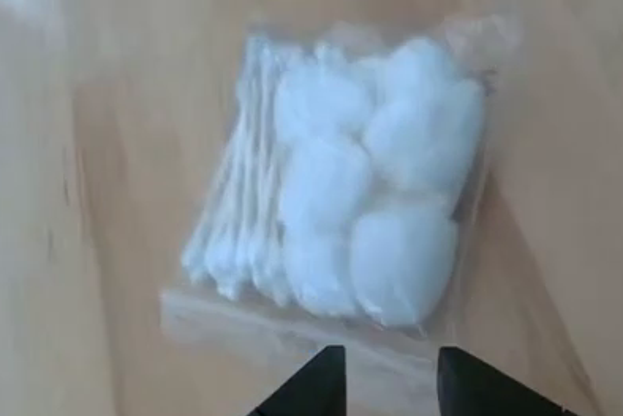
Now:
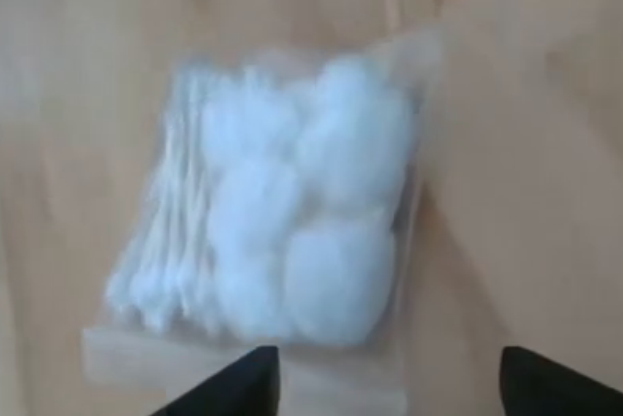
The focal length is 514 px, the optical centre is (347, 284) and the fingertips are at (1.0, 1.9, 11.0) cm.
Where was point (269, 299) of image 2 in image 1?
[335, 279]
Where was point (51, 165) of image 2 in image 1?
[129, 130]
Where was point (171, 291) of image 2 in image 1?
[243, 263]
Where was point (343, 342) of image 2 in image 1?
[403, 321]
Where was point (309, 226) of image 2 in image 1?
[375, 211]
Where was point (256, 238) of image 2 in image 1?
[324, 219]
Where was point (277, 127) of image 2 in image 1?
[348, 109]
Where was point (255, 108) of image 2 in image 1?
[326, 89]
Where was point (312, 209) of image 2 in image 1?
[379, 194]
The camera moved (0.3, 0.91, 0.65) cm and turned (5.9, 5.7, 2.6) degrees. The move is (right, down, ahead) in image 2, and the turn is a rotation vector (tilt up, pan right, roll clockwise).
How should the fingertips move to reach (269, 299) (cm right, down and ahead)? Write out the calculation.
In image 1: (335, 279)
Lens distortion: small
Without the rotation = (335, 279) rotated by (-5.9, -5.7, -2.6) degrees = (284, 334)
Parallax in y = 334 - 299 = 35 px
Pixels from centre = 334 - 284 = 50 px
Depth = (focal length · move down - pixels from centre · move ahead) / parallax = (514 · 0.91 - 50 · 0.65) / 35 = (467.74 - 32.5) / 35 = 435.24 / 35 = 12.4 cm
Right of the camera = (x - centre x) · depth / focal length = (269 - 347) · 12.4 / 514 = -1.9 cm
Down from the camera = (y - centre y) · depth / focal length = (299 - 284) · 12.4 / 514 = 0.4 cm
Offset = (right, down, depth) - fingertips = (-1.9, 0.4, 12.4) - (1.0, 1.9, 11.0) = (-2.9, -1.5, 1.4) cm
If I closed now, would that point be between the fingertips? no
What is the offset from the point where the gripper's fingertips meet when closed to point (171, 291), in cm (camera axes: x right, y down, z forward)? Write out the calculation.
In image 1: (243, 263)
Lens distortion: small
Without the rotation = (243, 263) rotated by (-5.9, -5.7, -2.6) degrees = (189, 322)
Parallax in y = 322 - 291 = 31 px
Pixels from centre = 322 - 284 = 38 px
Depth = (focal length · move down - pixels from centre · move ahead) / parallax = (514 · 0.91 - 38 · 0.65) / 31 = (467.74 - 24.7) / 31 = 443.04 / 31 = 14.3 cm
Right of the camera = (x - centre x) · depth / focal length = (171 - 347) · 14.3 / 514 = -4.9 cm
Down from the camera = (y - centre y) · depth / focal length = (291 - 284) · 14.3 / 514 = 0.2 cm
Offset = (right, down, depth) - fingertips = (-4.9, 0.2, 14.3) - (1.0, 1.9, 11.0) = (-5.9, -1.7, 3.3) cm
If I closed now, would that point be between the fingertips? no
